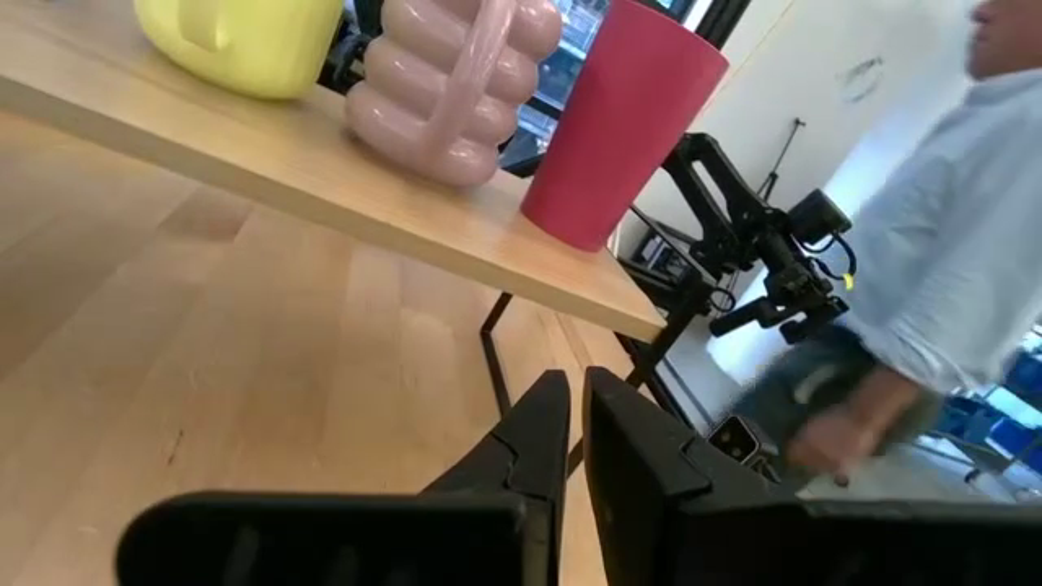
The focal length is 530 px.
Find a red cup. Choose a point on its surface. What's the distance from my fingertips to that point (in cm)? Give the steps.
Where the fingertips would meet: at (574, 391), depth: about 11.0 cm
Red cup: at (653, 70), depth: about 27.3 cm
Forward = object depth - fingertip depth = 27.3 - 11.0 = 16.3 cm
Right of the fingertips: about 5.6 cm
Down from the fingertips: about -13.8 cm
Straight-line distance = sqrt(forward^2 + right^2 + down^2) = sqrt(16.3^2 + 5.6^2 + (-13.8)^2) = 22.1 cm
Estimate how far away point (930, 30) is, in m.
2.840
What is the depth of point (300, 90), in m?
0.272
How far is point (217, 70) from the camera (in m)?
0.232
